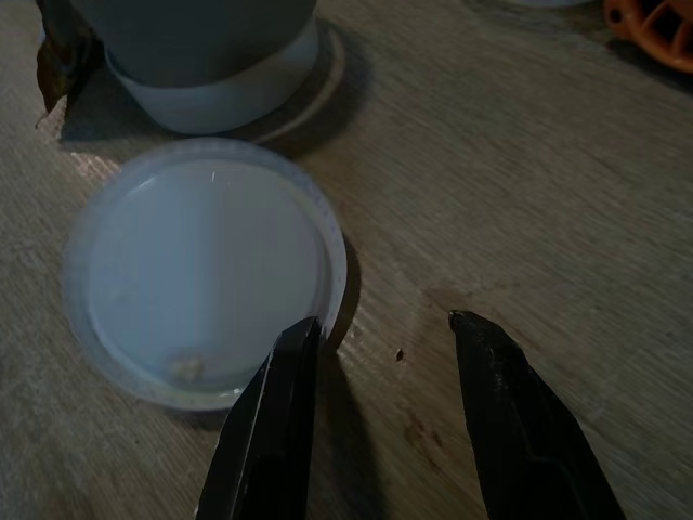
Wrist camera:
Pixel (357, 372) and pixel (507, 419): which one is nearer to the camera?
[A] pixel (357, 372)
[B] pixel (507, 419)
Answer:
B
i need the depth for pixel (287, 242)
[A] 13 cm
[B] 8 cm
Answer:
A
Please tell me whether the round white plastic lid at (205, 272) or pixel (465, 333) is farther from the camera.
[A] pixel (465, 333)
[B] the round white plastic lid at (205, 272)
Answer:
B
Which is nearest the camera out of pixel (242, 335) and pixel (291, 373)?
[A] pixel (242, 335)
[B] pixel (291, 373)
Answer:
B
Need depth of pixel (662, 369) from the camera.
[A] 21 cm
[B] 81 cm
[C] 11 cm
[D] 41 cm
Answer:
C
